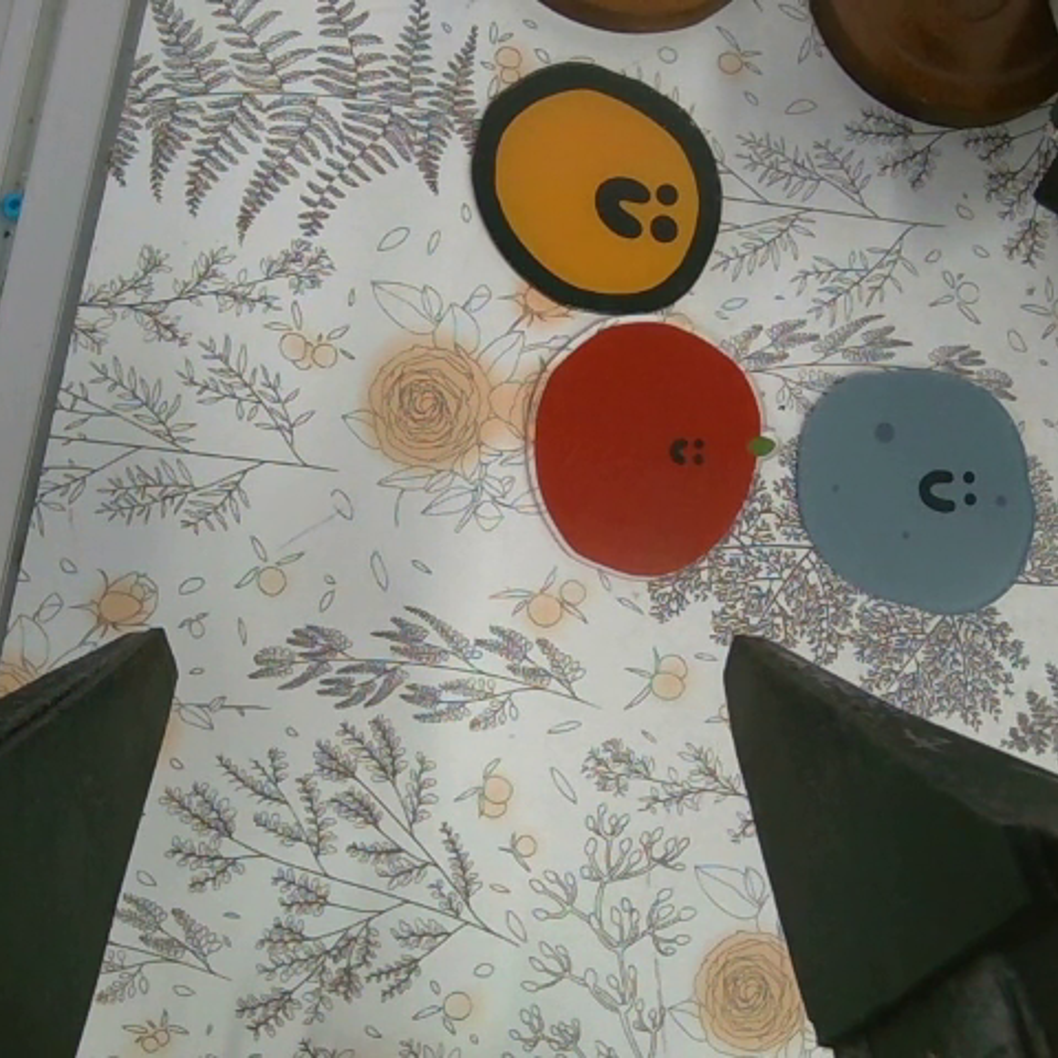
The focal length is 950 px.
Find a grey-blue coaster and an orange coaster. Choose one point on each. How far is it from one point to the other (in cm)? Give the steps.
Grey-blue coaster: at (918, 512), depth ≈ 32.4 cm
Orange coaster: at (594, 155), depth ≈ 32.4 cm
Gap in the image plane ≈ 16.6 cm
Depth gap = 32.4 - 32.4 = 0.0 cm
Straight-line distance = sqrt(gap in the image plane^2 + depth gap^2) = sqrt(16.6^2 + 0.0^2) = 16.6 cm
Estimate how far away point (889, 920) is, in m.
0.094
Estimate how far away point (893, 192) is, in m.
0.332
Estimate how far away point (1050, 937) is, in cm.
6.9
